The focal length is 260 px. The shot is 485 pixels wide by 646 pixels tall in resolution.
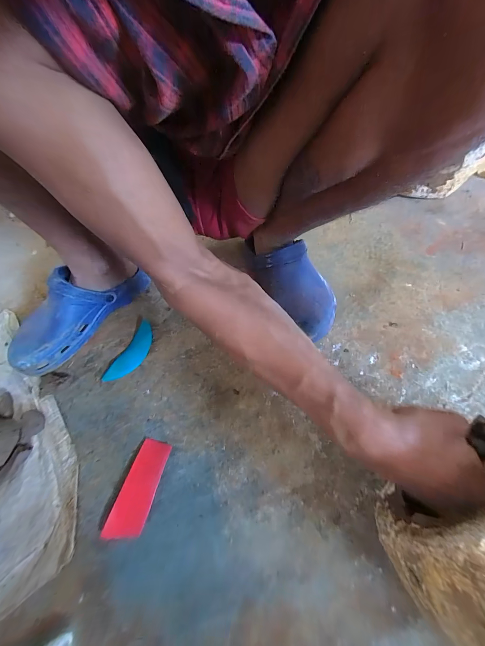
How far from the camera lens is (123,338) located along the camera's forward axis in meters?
0.469

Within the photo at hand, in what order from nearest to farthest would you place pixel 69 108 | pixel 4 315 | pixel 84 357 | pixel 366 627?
pixel 69 108 < pixel 366 627 < pixel 84 357 < pixel 4 315

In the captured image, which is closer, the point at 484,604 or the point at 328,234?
the point at 484,604

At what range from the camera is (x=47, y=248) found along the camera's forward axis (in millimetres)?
625

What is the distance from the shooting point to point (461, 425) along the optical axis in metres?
0.219

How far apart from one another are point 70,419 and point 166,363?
0.159 meters

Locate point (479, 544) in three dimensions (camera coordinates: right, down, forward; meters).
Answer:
(0.149, 0.139, 0.164)

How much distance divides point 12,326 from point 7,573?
0.387 meters

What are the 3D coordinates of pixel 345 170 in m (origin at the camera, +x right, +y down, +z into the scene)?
(0.084, -0.126, 0.213)

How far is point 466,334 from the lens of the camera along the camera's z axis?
42.3cm

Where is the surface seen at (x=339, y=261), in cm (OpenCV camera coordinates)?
(20.4, -12.9, 54.3)

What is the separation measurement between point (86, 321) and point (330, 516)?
0.460 metres

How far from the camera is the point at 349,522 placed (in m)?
0.300

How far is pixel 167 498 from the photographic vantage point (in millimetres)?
329

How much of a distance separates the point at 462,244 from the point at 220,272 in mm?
543

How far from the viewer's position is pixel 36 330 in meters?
0.417

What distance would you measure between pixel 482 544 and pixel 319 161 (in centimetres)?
29.3

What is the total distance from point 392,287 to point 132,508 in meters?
0.538

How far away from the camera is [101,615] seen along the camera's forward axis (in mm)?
272

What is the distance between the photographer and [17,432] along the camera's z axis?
1.207ft

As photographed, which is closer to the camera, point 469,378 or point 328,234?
point 469,378

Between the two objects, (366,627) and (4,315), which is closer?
(366,627)

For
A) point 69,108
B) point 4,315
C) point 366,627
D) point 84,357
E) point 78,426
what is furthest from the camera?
point 4,315
